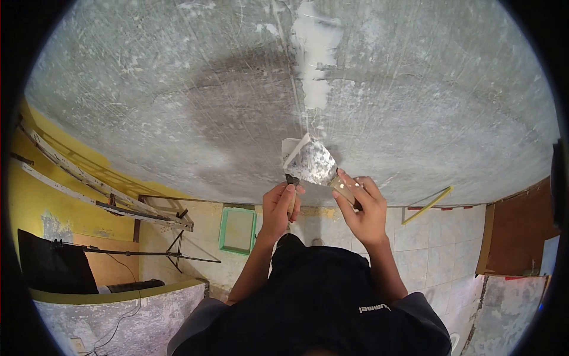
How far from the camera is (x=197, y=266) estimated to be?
151.9 centimetres

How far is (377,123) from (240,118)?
31.2cm

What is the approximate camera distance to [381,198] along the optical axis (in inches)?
11.85

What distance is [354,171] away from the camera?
63.3cm

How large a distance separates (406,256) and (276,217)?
1.516m

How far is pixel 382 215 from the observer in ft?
0.990

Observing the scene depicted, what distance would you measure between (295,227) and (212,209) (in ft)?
2.625

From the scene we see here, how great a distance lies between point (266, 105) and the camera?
1.126 ft

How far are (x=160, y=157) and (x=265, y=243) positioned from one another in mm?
582

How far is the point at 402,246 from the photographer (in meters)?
1.303

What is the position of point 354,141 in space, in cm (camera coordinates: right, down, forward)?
(17.5, -11.5, 44.8)

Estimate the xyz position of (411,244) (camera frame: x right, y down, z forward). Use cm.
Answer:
(109.0, 52.7, 128.0)

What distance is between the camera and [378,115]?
1.092 ft

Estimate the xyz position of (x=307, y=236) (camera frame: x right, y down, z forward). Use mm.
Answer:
(162, 430, 1474)

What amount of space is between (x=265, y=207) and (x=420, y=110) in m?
0.396

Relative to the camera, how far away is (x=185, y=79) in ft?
0.839

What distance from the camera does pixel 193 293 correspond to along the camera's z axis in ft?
3.862

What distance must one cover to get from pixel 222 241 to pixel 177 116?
4.339 ft
